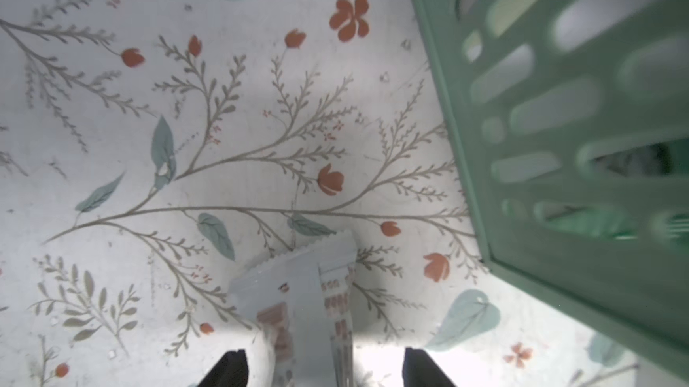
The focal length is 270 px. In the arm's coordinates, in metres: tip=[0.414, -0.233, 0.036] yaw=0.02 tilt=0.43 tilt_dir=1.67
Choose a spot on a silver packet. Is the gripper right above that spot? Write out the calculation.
Silver packet: pixel (303, 304)
Spot straight below the gripper: (321, 363)
Offset right in the image ≈ -0.007 m
Offset up in the image ≈ 0.021 m
Image right, in the arm's axes = (cos(yaw), sin(yaw)) = (cos(0.02), sin(0.02)) = (1.000, 0.020)
Image up, in the arm's axes = (-sin(yaw), cos(yaw)) = (-0.020, 1.000)
Move = offset right * image right + offset up * image up = -0.007 * (1.000, 0.020) + 0.021 * (-0.020, 1.000) = (-0.007, 0.021) m
New position = tip + move = (0.414, -0.233) + (-0.007, 0.021) = (0.407, -0.212) m
Length of the move = sqrt((-0.007)^2 + 0.021^2) = 0.022 m
Lined up (within 0.02 m)? 0.022 >= 0.02, so no
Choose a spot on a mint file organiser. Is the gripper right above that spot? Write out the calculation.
Mint file organiser: pixel (557, 140)
Spot straight below the gripper: (321, 363)
Offset right in the image ≈ 0.055 m
Offset up in the image ≈ 0.067 m
Image right, in the arm's axes = (cos(yaw), sin(yaw)) = (cos(0.02), sin(0.02)) = (1.000, 0.020)
Image up, in the arm's axes = (-sin(yaw), cos(yaw)) = (-0.020, 1.000)
Move = offset right * image right + offset up * image up = 0.055 * (1.000, 0.020) + 0.067 * (-0.020, 1.000) = (0.054, 0.068) m
New position = tip + move = (0.414, -0.233) + (0.054, 0.068) = (0.468, -0.165) m
Length of the move = sqrt(0.054^2 + 0.068^2) = 0.087 m
Lined up (within 0.02 m)? 0.087 >= 0.02, so no
